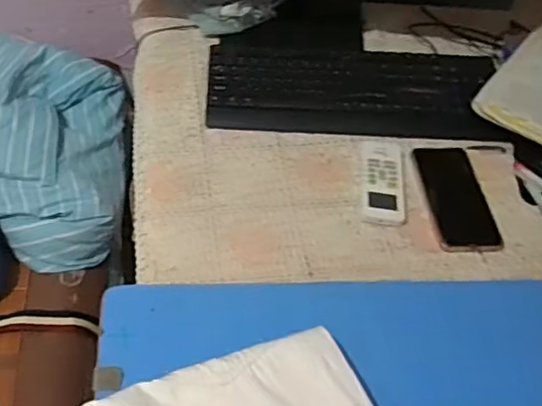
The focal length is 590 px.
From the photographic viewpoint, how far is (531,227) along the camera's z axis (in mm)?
837

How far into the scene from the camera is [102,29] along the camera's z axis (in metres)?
1.363

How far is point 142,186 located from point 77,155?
14.19 inches

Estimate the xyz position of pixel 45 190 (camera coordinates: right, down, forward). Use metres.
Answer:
(-0.411, -0.022, 1.040)

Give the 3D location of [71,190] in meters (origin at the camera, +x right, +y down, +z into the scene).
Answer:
(-0.365, -0.022, 1.052)

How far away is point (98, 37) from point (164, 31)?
44.9 centimetres

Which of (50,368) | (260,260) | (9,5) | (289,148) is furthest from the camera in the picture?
(9,5)

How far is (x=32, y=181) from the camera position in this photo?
102.9 cm

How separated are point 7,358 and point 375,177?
666 millimetres

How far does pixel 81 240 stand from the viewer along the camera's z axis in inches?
41.62

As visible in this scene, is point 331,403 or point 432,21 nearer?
point 331,403

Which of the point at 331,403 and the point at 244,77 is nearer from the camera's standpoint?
the point at 331,403

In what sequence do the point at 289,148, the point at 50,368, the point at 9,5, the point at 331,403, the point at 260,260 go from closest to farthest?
the point at 331,403
the point at 260,260
the point at 289,148
the point at 50,368
the point at 9,5

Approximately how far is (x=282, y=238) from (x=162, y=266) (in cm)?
15.9

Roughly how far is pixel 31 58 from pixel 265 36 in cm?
48.3

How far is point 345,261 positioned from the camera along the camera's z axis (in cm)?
77.3

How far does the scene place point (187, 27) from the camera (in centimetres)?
100.1

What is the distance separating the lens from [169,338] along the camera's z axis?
2.225 feet

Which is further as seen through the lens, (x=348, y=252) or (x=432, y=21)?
(x=432, y=21)

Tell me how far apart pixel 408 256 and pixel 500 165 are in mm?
217

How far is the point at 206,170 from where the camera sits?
0.829 metres

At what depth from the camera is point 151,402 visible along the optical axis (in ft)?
1.821

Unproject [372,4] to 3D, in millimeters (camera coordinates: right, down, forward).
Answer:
(168, -336, 1035)
